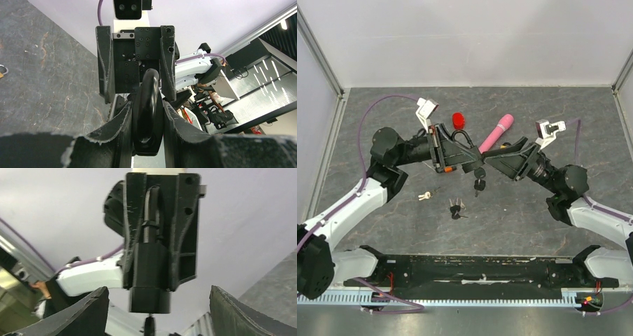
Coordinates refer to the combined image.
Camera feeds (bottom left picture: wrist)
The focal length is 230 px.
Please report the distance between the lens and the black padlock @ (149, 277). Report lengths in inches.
5.9 inches
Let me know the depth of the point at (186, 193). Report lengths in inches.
8.6 inches
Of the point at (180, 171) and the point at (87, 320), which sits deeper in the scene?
The point at (180, 171)
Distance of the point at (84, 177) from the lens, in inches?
29.8 inches
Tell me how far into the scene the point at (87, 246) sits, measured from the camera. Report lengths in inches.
32.0 inches
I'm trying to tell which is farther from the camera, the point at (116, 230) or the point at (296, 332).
The point at (116, 230)
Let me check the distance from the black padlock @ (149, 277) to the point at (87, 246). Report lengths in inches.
27.4 inches
